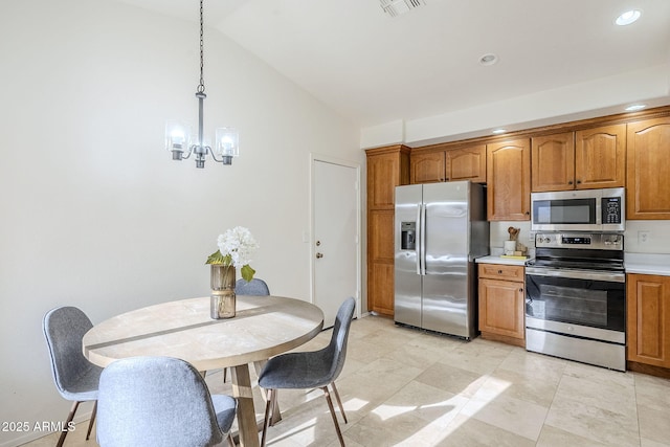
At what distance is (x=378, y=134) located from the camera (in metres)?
4.38

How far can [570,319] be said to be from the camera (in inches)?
122

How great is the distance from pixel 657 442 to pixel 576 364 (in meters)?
1.10

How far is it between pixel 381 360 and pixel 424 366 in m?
0.39

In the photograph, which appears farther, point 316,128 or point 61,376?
point 316,128

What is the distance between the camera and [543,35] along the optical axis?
254 centimetres

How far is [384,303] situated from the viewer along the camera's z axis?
175 inches

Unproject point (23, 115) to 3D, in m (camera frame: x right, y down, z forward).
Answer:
(-1.88, -0.65, 2.02)

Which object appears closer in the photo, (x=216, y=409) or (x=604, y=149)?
(x=216, y=409)

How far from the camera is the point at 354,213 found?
4.40 meters

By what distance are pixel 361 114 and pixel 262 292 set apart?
262 centimetres

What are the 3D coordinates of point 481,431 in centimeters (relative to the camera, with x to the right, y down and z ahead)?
(91, 129, 208)

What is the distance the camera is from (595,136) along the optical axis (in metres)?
3.24

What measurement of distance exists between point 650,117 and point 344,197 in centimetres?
304

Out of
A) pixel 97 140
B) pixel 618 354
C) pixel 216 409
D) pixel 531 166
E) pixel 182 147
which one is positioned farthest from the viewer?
pixel 531 166

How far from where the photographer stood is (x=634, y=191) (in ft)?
10.00

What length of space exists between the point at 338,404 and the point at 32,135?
2.56 meters

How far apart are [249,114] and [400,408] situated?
279 cm

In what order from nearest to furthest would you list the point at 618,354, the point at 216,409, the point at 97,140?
the point at 216,409 → the point at 97,140 → the point at 618,354

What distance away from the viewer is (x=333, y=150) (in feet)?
13.4

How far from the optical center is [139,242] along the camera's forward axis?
2.50 m

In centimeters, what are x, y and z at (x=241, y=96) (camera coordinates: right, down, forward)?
(-88, -119, 314)

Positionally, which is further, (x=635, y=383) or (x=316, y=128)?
(x=316, y=128)
